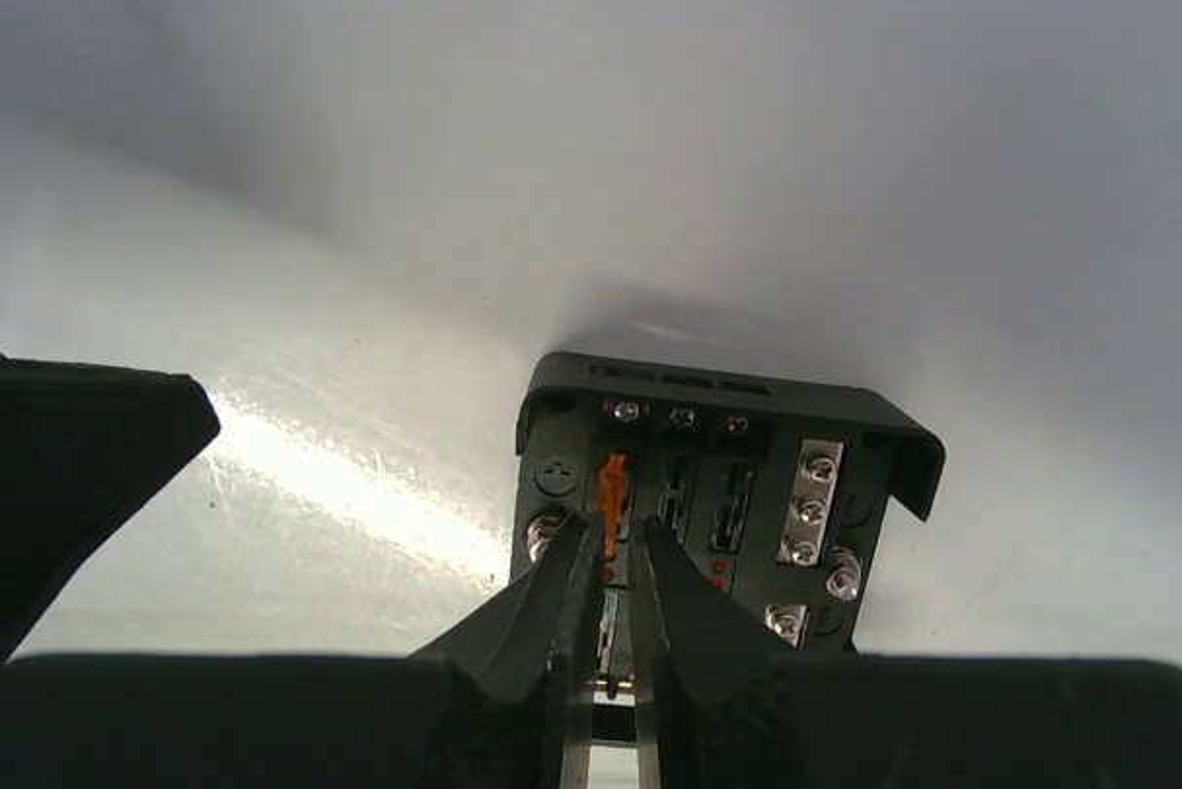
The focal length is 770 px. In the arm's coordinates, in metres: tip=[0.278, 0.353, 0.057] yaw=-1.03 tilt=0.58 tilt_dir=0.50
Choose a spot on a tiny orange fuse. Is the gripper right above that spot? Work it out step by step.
Tiny orange fuse: at (612, 489)
Where the gripper would land: (600, 500)
Gap right in the image: about 0.002 m
Gap up in the image: about 0.002 m
Image right, in the arm's axes = (cos(yaw), sin(yaw)) = (cos(-1.03), sin(-1.03)) = (0.515, -0.857)
Image up, in the arm's axes = (-sin(yaw), cos(yaw)) = (0.857, 0.515)
Move = gap right * image right + gap up * image up = 0.002 * (0.515, -0.857) + 0.002 * (0.857, 0.515) = (0.003, -0.001) m
Target = tip + move = (0.278, 0.353) + (0.003, -0.001) = (0.281, 0.352) m
Length of the move = sqrt(0.003^2 + (-0.001)^2) = 0.003 m
Lined up (within 0.02 m)? 0.003 < 0.02, so yes
